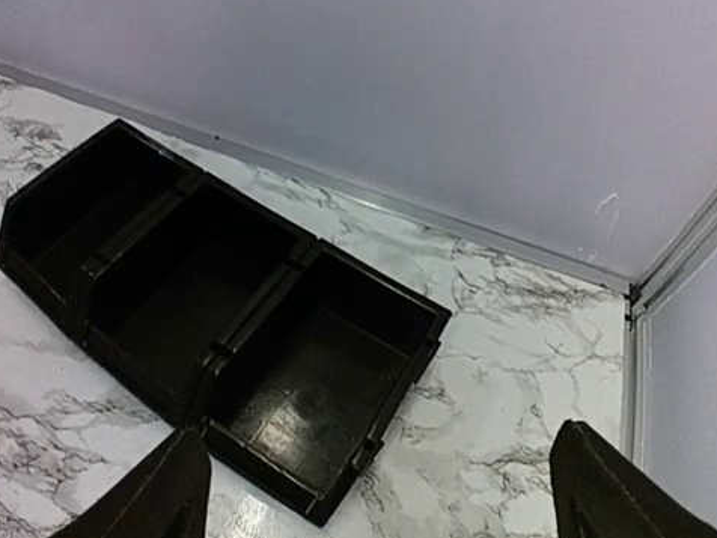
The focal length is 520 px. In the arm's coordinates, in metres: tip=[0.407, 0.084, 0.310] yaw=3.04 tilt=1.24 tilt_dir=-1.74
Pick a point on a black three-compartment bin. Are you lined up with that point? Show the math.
Black three-compartment bin: pixel (264, 341)
Spot straight below the gripper: below the image
Gap right in the image ≈ -0.040 m
Gap up in the image ≈ 0.158 m
Image right, in the arm's axes = (cos(yaw), sin(yaw)) = (cos(3.04), sin(3.04)) = (-0.995, 0.101)
Image up, in the arm's axes = (-sin(yaw), cos(yaw)) = (-0.101, -0.995)
Move = gap right × image right + gap up × image up = -0.040 × (-0.995, 0.101) + 0.158 × (-0.101, -0.995) = (0.024, -0.161) m
New position = tip + move = (0.407, 0.084) + (0.024, -0.161) = (0.431, -0.077) m
Length of the move = √(0.024² + (-0.161)²) = 0.163 m
Lined up (within 0.02 m)? 0.163 ≥ 0.02, so no
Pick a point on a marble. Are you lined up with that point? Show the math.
Marble: pixel (23, 431)
Spot straight below the gripper: below the image
Gap right in the image ≈ -0.231 m
Gap up in the image ≈ 0.063 m
Image right, in the arm's axes = (cos(yaw), sin(yaw)) = (cos(3.04), sin(3.04)) = (-0.995, 0.101)
Image up, in the arm's axes = (-sin(yaw), cos(yaw)) = (-0.101, -0.995)
Move = gap right × image right + gap up × image up = -0.231 × (-0.995, 0.101) + 0.063 × (-0.101, -0.995) = (0.223, -0.086) m
New position = tip + move = (0.407, 0.084) + (0.223, -0.086) = (0.630, -0.002) m
Length of the move = √(0.223² + (-0.086)²) = 0.239 m
Lined up (within 0.02 m)? 0.239 ≥ 0.02, so no
